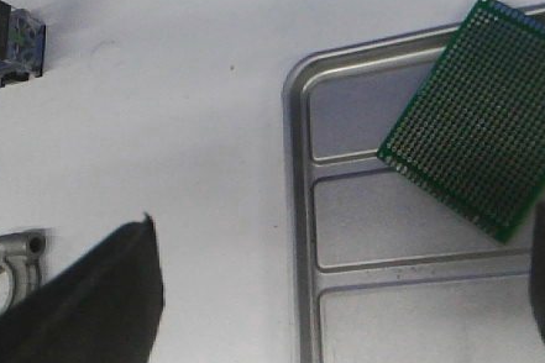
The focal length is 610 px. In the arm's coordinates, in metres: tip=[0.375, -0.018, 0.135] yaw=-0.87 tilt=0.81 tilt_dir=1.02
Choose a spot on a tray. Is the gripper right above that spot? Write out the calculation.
Tray: at (413, 301)
Where the gripper would land: (455, 303)
Error right in the picture ≈ -0.015 m
Error up in the picture ≈ 0.001 m
Picture right, in the arm's axes = (cos(yaw), sin(yaw)) = (cos(-0.87), sin(-0.87)) = (0.645, -0.764)
Picture up, in the arm's axes = (-sin(yaw), cos(yaw)) = (0.764, 0.645)
Move = error right × picture right + error up × picture up = -0.015 × (0.645, -0.764) + 0.001 × (0.764, 0.645) = (-0.009, 0.012) m
Goal = tip + move = (0.375, -0.018) + (-0.009, 0.012) = (0.366, -0.006) m
Distance to move = √((-0.009)² + 0.012²) = 0.015 m
Lined up (within 0.02 m)? 0.015 < 0.02, so yes
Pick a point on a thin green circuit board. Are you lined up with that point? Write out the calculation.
Thin green circuit board: at (506, 100)
Where the gripper would land: (455, 303)
Error right in the picture ≈ 0.029 m
Error up in the picture ≈ 0.075 m
Picture right, in the arm's axes = (cos(yaw), sin(yaw)) = (cos(-0.87), sin(-0.87)) = (0.645, -0.764)
Picture up, in the arm's axes = (-sin(yaw), cos(yaw)) = (0.764, 0.645)
Move = error right × picture right + error up × picture up = 0.029 × (0.645, -0.764) + 0.075 × (0.764, 0.645) = (0.076, 0.026) m
Goal = tip + move = (0.375, -0.018) + (0.076, 0.026) = (0.451, 0.008) m
Distance to move = √(0.076² + 0.026²) = 0.080 m
Lined up (within 0.02 m)? 0.080 ≥ 0.02, so no
